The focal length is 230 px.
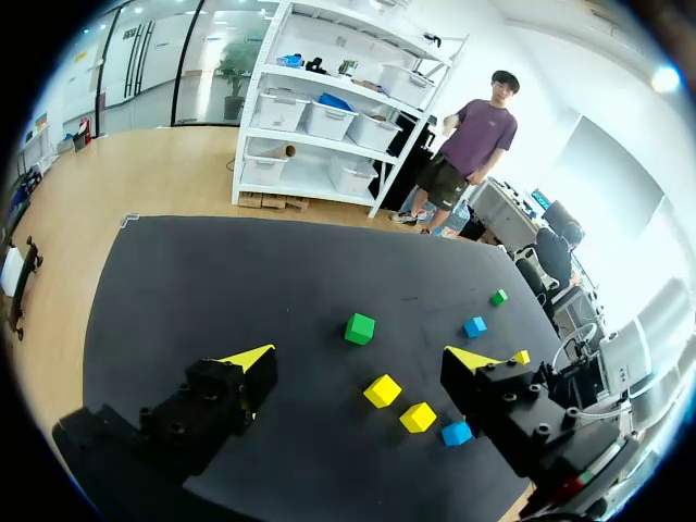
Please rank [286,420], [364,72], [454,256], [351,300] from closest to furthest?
[286,420]
[351,300]
[454,256]
[364,72]

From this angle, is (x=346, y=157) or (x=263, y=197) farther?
(x=346, y=157)

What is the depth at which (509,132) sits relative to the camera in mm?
1046

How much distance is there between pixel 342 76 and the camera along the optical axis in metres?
1.039

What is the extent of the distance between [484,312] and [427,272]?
17.6cm

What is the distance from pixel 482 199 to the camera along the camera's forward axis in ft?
8.643

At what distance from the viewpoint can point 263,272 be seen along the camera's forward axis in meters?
0.319

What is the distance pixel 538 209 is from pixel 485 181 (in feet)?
2.717

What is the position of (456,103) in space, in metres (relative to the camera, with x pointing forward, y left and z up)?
(1.630, -0.931, 1.542)

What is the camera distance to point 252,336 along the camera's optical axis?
252 millimetres

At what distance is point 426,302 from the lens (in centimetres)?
41.9

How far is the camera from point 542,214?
2109mm

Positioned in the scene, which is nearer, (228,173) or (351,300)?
(351,300)

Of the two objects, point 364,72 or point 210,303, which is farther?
point 364,72

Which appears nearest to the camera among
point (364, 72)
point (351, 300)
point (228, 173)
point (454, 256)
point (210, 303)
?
point (210, 303)

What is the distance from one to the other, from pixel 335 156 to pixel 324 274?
5.059 ft

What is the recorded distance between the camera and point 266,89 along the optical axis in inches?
39.35

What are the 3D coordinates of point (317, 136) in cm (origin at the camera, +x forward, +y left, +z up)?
(123.8, 25.5, 79.8)

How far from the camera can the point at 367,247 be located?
454 mm

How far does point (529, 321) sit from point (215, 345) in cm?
76.9

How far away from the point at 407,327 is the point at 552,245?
1.824m

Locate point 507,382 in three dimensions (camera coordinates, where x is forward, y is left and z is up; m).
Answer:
(0.058, -0.051, -0.040)

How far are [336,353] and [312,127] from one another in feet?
4.364
